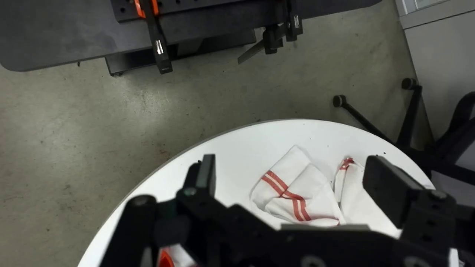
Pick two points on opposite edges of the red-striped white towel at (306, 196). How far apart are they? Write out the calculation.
Physical span ~ 11.0 cm
Opposite edges: (283, 219), (326, 177)
Span in the image = sqrt((326 - 283)**2 + (219 - 177)**2) = 60 px
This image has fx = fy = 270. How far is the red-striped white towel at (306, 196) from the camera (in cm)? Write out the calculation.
Distance from the camera = focal length * physical span / span in the image = 270 * 11.0 / 60 = 49.5 cm
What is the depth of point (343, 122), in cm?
139.8
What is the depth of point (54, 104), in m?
1.104
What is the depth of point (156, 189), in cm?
48.5
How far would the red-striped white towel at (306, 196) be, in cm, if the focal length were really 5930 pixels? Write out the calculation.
Distance from the camera = focal length * physical span / span in the image = 5930 * 11.0 / 60 = 1087.2 cm
